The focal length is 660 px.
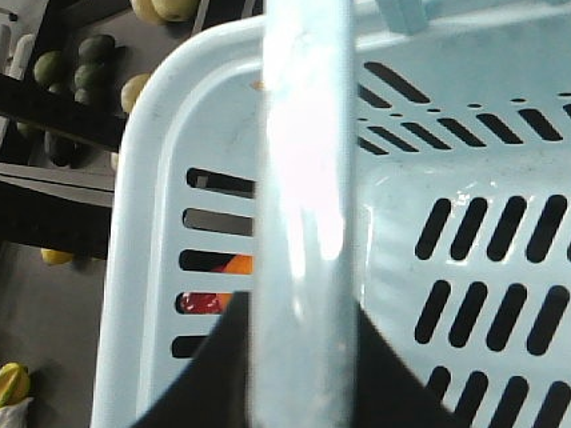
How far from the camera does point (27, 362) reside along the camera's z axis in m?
1.26

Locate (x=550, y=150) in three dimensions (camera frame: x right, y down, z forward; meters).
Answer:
(0.115, -0.028, 0.286)

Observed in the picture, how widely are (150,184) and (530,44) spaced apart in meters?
0.14

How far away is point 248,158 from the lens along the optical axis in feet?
0.88

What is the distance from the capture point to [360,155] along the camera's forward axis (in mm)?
326

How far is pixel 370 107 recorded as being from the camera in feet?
0.86

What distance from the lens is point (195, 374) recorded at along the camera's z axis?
0.09 meters

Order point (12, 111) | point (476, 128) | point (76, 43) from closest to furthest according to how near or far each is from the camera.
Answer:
point (476, 128)
point (12, 111)
point (76, 43)

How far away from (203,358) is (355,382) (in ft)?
0.07

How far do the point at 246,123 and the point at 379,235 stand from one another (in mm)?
107

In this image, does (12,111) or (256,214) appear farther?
(12,111)

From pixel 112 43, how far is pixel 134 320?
3.797 ft

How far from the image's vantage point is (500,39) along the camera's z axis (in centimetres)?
20.1

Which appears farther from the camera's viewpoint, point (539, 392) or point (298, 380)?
point (539, 392)

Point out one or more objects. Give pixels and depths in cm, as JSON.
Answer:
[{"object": "white basket", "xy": [154, 278], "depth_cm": 25.3}]

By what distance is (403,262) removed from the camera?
32.5 centimetres

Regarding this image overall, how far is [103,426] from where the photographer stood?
0.785 feet

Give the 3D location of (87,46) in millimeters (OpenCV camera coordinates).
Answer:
(-395, -336, 1307)
